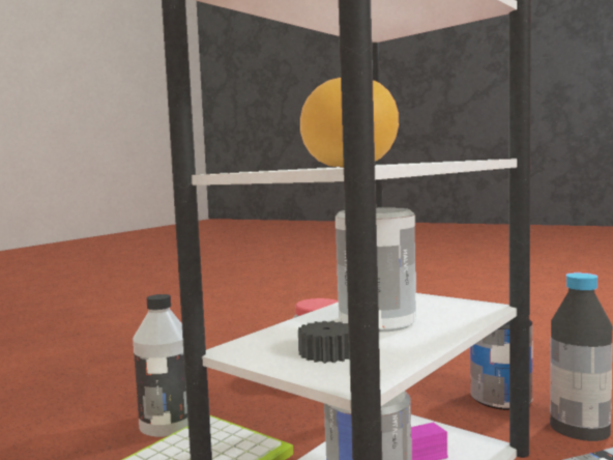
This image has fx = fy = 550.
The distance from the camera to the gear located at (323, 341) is 43.9 centimetres.
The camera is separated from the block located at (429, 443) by 58.2 centimetres.
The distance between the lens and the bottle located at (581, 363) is 63.9 centimetres.
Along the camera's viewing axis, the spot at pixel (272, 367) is 43.4 centimetres out.
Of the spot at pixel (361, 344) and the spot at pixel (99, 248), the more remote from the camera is the spot at pixel (99, 248).
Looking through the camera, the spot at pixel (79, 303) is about 135.6 centimetres away.
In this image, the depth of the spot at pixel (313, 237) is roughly 248.8 centimetres.
